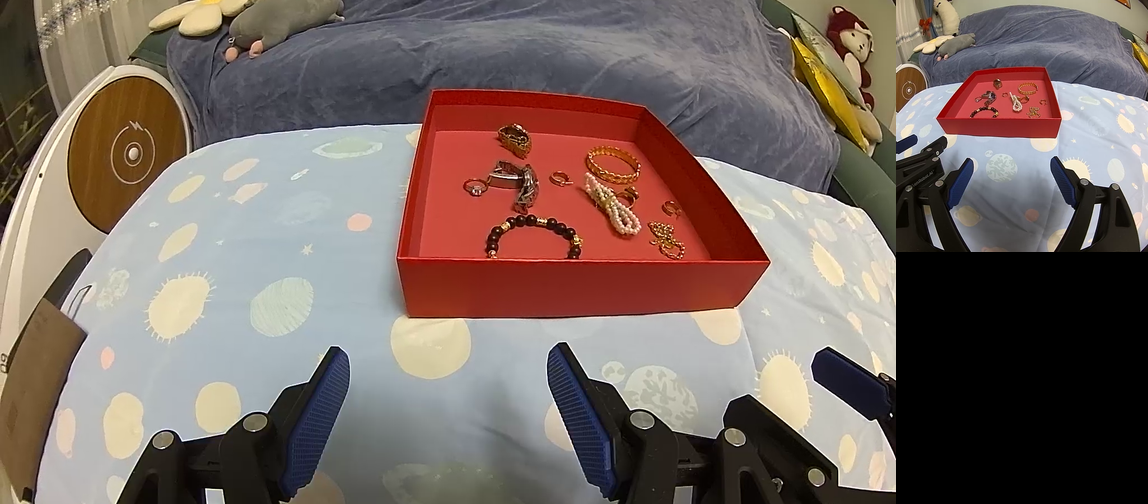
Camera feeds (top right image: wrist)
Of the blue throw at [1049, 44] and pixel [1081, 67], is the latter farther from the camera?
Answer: No.
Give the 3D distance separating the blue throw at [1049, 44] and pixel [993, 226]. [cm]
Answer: I'd say 110.1cm.
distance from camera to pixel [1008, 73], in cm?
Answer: Its depth is about 36.6cm.
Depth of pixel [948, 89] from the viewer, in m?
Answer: It's about 0.387m away.
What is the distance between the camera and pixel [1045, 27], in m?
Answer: Approximately 0.840m.
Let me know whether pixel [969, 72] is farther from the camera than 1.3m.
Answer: No.
